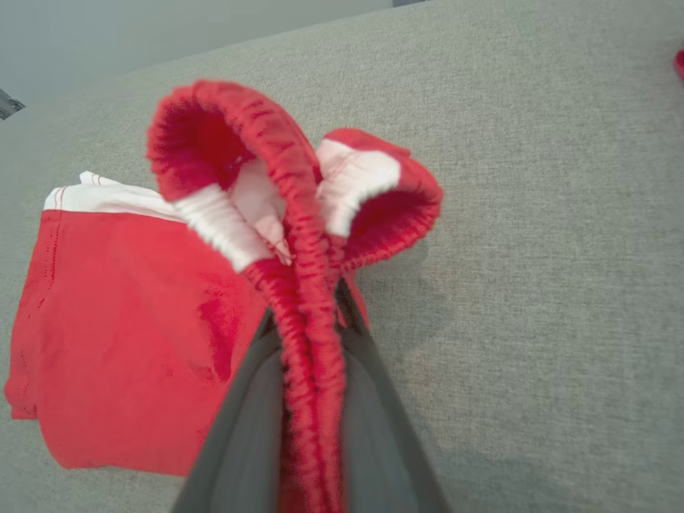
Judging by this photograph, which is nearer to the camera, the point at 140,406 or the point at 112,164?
the point at 140,406

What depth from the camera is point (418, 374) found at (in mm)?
153

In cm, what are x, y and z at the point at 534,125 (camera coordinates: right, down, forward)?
(9.9, -6.8, 19.3)

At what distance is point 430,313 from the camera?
0.532 ft

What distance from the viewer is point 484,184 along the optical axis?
0.183 m

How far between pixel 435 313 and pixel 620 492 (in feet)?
0.278

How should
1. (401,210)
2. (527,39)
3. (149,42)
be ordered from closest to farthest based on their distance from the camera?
(401,210) < (527,39) < (149,42)

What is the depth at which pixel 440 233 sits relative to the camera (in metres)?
0.176

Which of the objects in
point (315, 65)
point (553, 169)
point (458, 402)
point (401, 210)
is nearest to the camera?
point (401, 210)

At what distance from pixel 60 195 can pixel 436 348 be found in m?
0.261

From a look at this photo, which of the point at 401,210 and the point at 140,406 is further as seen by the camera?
the point at 140,406

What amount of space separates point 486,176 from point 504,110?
0.047 m

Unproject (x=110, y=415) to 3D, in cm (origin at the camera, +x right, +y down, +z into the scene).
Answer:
(-11.4, 7.9, 16.1)

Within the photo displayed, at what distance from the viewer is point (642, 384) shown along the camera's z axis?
0.136 m

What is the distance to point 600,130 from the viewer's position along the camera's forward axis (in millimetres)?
183

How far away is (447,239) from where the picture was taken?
0.175 m

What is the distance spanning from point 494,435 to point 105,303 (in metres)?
0.202

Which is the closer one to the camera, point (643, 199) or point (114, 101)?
point (643, 199)

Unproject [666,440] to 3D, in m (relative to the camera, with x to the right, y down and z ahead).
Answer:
(0.111, 0.063, 0.128)

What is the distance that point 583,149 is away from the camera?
180 mm

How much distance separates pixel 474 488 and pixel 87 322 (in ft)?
0.677

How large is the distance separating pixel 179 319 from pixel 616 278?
19.1 centimetres

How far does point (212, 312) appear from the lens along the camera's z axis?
0.166m
